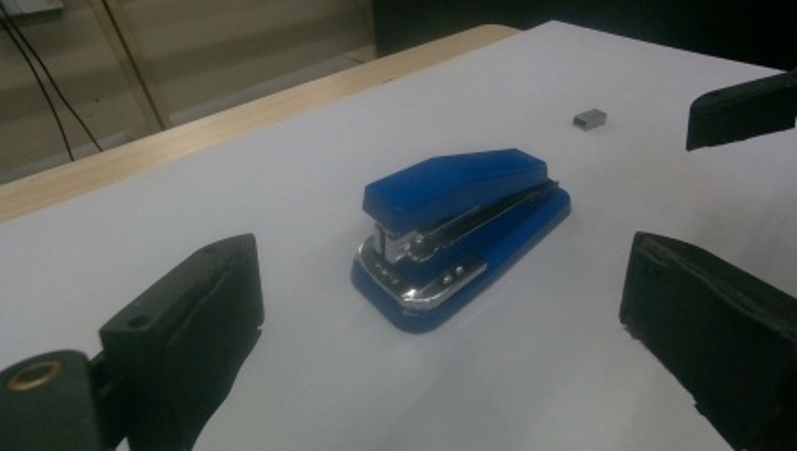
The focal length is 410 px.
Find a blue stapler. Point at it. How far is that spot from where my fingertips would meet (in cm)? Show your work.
Where the fingertips would meet: pixel (433, 252), depth ≈ 11.4 cm
Blue stapler: pixel (463, 211), depth ≈ 18.9 cm
Forward = object depth − fingertip depth = 18.9 − 11.4 = 7.5 cm
Right of the fingertips ≈ 2.0 cm
Down from the fingertips ≈ -1.4 cm
Distance = √(forward² + right² + down²) = √(7.5² + 2.0² + (-1.4)²) = 7.9 cm
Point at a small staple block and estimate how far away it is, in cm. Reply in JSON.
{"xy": [591, 119], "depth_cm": 31.7}
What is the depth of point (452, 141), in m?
0.311
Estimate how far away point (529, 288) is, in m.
0.204
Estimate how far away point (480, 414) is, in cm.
15.9
